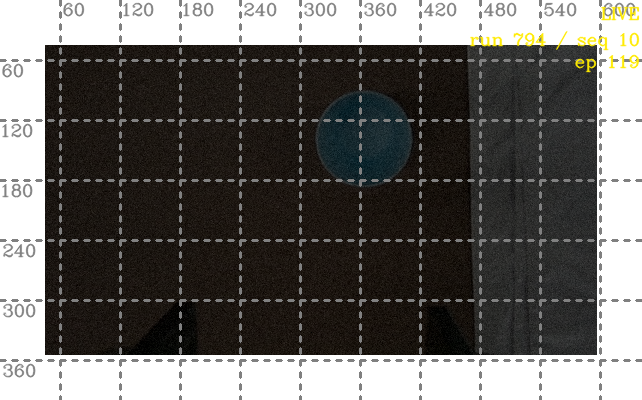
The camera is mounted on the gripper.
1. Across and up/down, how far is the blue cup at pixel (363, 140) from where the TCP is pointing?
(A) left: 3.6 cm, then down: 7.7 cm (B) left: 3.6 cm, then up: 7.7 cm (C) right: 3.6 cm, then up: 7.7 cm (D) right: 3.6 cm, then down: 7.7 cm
C
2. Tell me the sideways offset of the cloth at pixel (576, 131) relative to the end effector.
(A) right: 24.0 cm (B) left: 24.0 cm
A
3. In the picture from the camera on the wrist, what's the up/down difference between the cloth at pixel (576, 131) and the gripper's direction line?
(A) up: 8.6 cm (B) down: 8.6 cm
A
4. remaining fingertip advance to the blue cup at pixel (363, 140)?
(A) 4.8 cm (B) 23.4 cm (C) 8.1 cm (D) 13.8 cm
B
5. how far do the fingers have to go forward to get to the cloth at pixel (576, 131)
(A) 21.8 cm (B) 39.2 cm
A
